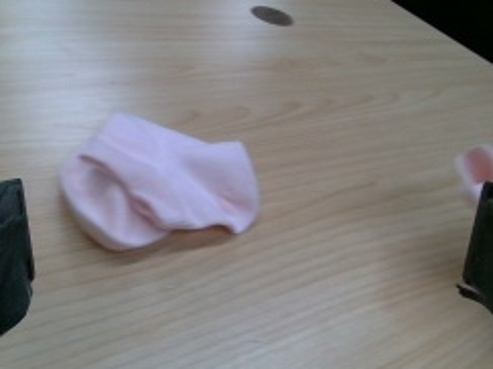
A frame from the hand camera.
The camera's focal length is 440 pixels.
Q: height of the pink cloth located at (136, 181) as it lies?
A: 2.6 centimeters.
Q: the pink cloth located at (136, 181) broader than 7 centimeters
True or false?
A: True.
